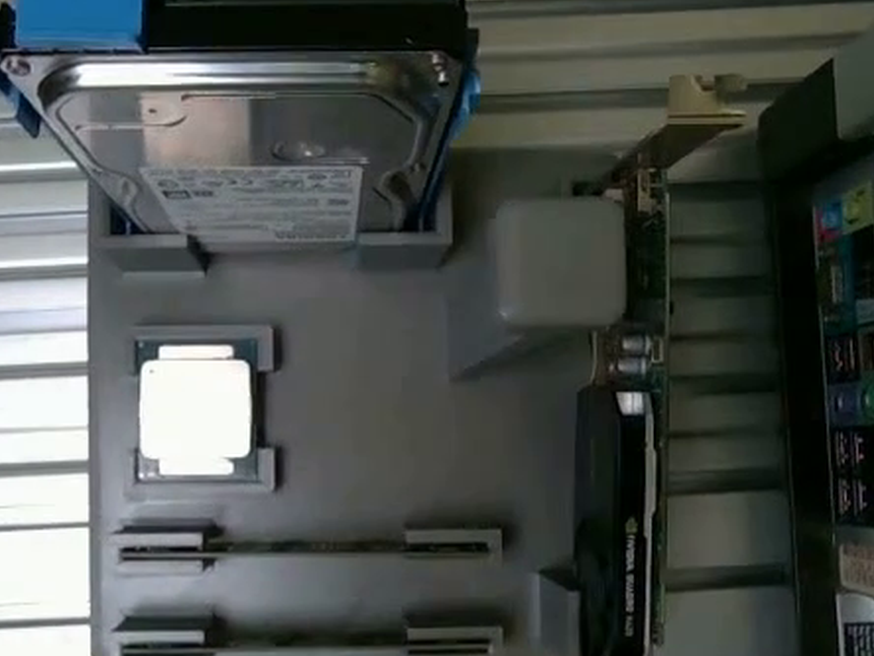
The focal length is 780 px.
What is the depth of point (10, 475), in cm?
31.7
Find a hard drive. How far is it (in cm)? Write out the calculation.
Position in the image: (249, 113)
Edges: (8, 95), (468, 115)
Size in pixels = sqrt((468 - 8)**2 + (115 - 95)**2) = 460 px
Physical size ~ 10.9 cm
Depth = focal length * physical size / size in pixels = 780 * 10.9 / 460 = 18.5 cm
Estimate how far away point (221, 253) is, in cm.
31.0
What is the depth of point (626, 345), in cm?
24.4
